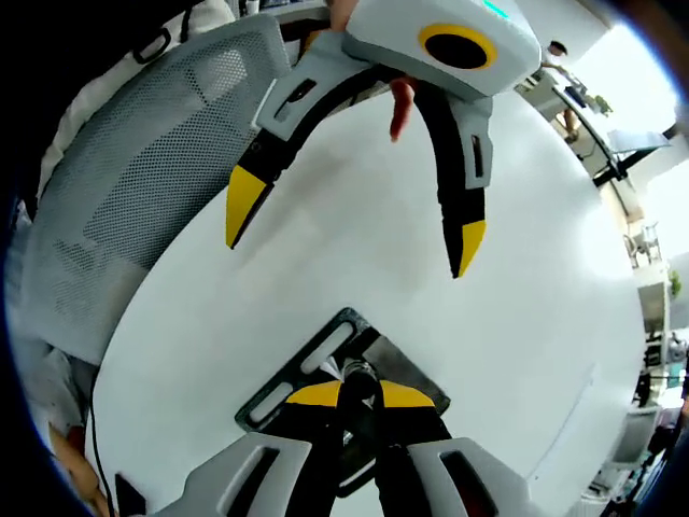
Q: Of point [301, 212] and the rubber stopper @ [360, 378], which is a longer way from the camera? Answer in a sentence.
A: That's point [301, 212].
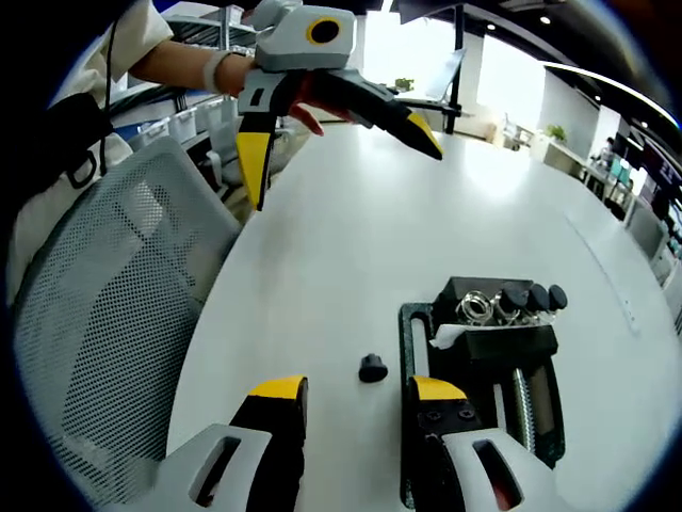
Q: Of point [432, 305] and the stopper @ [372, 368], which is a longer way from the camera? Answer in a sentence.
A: That's point [432, 305].
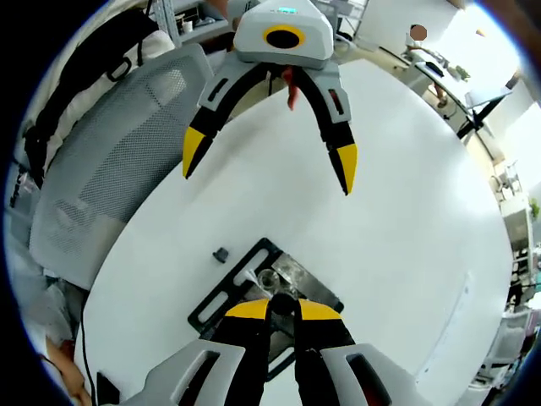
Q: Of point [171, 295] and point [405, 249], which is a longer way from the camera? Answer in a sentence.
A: That's point [405, 249].
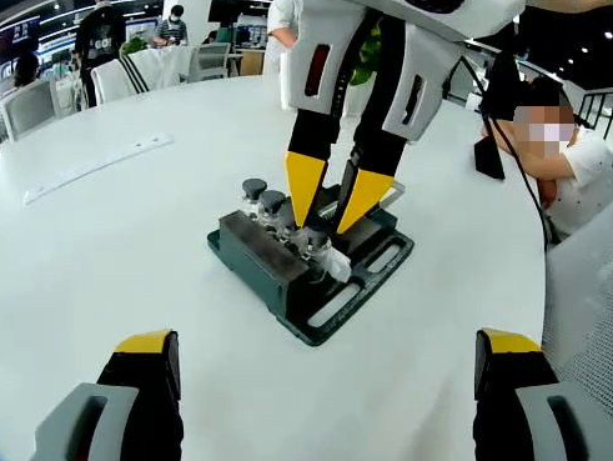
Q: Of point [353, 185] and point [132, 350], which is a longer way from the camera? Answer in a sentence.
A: That's point [353, 185].
